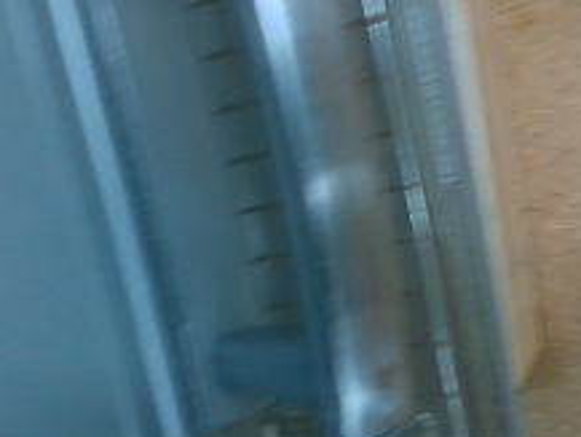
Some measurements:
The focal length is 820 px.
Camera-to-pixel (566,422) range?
38.8 cm

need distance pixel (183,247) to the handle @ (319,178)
4.9 cm

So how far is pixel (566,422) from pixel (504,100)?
15.8 cm

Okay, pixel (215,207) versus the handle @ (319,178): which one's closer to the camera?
the handle @ (319,178)

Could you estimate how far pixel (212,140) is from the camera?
18.9 cm

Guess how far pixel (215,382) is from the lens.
18.1 cm

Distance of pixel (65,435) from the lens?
19.2 cm

